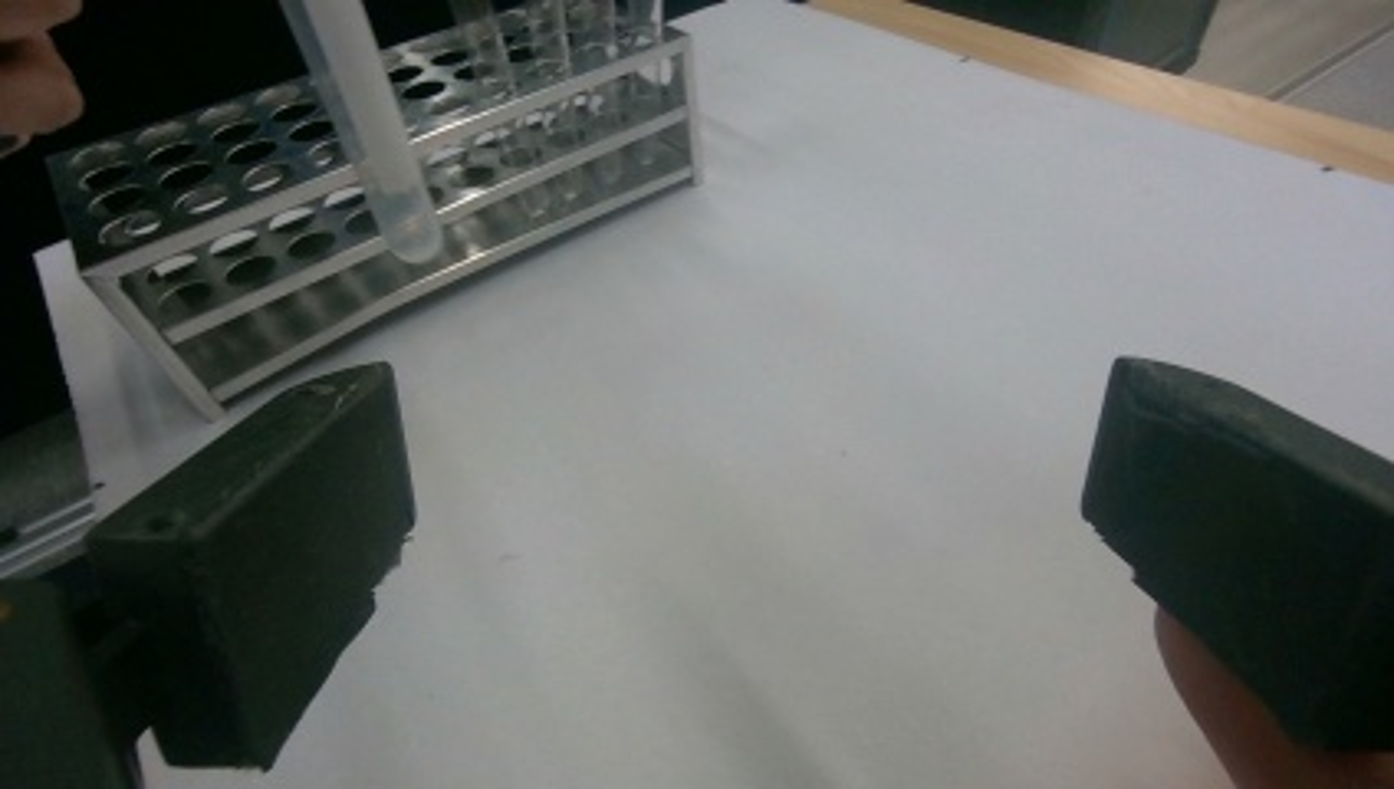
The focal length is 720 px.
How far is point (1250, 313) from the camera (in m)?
0.27
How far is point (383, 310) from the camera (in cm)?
29.7
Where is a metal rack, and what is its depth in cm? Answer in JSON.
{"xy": [238, 267], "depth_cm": 27.3}
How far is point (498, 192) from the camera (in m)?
0.30
